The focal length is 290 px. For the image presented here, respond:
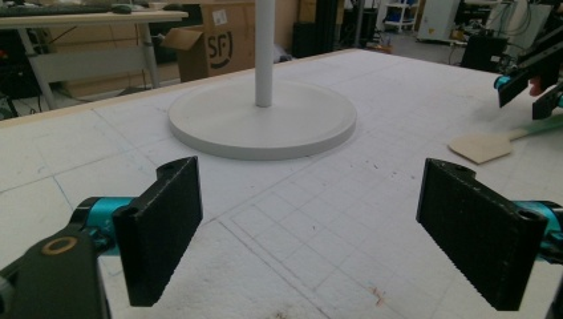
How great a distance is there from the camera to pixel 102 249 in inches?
2.98

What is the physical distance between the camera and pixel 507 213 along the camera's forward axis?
0.213 feet

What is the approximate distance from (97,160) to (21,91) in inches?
99.36

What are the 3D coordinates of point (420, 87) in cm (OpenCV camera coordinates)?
(22.4, -11.8, 46.5)

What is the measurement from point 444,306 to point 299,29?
3488 millimetres

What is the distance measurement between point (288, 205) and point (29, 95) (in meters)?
2.677

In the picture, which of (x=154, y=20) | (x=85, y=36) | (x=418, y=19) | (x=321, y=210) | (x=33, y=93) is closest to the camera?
(x=321, y=210)

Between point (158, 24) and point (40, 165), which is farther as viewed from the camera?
point (158, 24)

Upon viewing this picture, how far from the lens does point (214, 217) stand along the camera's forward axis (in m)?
0.189

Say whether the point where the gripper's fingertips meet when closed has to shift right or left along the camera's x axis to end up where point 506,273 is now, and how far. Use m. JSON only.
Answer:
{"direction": "right", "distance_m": 0.042}

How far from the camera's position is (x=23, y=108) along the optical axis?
194.6cm

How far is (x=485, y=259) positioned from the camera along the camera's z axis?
0.236 feet

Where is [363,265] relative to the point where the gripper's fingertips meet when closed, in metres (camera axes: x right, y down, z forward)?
(0.036, 0.051, 0.046)

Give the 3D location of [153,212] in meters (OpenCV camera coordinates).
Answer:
(-0.033, 0.013, 0.074)

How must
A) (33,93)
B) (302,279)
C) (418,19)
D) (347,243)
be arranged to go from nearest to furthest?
(302,279) < (347,243) < (33,93) < (418,19)

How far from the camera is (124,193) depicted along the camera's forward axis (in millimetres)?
207

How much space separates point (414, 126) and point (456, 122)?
0.057m

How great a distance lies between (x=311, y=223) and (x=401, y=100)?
291 millimetres

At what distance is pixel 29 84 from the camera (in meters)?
2.063

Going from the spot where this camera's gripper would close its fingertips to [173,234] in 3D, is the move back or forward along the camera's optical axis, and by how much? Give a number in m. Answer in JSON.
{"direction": "back", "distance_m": 0.029}

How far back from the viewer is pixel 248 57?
206.8 cm

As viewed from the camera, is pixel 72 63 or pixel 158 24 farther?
pixel 158 24

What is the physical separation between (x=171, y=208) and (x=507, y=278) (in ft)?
0.287

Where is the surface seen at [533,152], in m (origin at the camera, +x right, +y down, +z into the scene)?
(0.247, -0.007, 0.281)

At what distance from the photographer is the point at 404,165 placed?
25.3 centimetres

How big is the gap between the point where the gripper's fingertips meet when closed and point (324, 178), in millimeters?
121

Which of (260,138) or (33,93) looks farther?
(33,93)
